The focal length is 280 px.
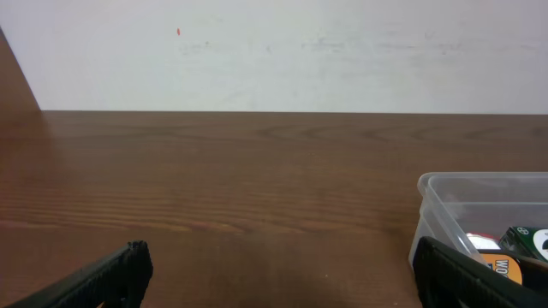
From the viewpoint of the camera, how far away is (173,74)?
23.94 inches

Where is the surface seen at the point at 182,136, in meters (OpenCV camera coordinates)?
(-0.181, -0.036, 0.539)

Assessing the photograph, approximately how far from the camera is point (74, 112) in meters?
0.659

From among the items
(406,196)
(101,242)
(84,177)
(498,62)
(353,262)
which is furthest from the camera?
(498,62)

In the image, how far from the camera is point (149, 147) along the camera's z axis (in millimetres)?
505

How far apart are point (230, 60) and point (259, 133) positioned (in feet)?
0.564

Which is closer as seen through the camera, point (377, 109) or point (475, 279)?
point (475, 279)

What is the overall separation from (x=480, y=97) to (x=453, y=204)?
0.454m

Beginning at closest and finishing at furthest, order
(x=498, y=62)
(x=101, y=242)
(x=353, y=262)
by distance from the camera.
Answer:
1. (x=353, y=262)
2. (x=101, y=242)
3. (x=498, y=62)

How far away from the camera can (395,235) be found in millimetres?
320

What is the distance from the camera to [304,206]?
0.364 metres

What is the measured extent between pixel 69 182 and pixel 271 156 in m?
0.311

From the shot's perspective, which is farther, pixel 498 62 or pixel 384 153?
pixel 498 62

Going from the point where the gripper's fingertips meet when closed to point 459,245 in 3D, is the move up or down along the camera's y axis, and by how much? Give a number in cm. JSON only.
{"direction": "down", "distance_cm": 2.8}

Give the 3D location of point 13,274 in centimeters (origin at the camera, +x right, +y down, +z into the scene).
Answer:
(-27.0, 12.2, 28.3)

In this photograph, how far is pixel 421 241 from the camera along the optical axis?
0.092 metres

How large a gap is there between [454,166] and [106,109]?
73.9 centimetres

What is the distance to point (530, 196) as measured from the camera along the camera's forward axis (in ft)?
0.867

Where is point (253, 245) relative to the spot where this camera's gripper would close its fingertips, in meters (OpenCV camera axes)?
(-0.025, 0.067, 0.216)

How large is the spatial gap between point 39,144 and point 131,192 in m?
0.289

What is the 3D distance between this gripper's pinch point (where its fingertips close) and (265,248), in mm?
222

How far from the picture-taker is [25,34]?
1.921ft

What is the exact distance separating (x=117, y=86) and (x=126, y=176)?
30.9 centimetres

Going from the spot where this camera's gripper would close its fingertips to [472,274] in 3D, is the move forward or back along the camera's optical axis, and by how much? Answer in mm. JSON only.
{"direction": "back", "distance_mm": 27}

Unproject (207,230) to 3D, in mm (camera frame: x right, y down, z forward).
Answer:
(-81, 90, 330)

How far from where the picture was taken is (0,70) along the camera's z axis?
0.588 m

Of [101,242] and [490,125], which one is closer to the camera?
[101,242]
